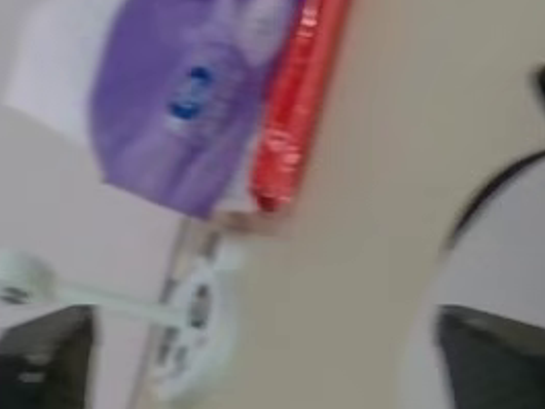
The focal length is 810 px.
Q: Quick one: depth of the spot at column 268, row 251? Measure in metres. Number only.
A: 0.393
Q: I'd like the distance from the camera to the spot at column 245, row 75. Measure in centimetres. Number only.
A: 41.2
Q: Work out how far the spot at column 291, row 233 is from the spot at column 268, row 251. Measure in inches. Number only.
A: 1.0
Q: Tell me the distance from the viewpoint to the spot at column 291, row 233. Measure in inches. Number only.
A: 14.7
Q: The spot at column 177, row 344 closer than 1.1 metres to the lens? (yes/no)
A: yes
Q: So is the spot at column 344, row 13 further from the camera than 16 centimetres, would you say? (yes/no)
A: yes
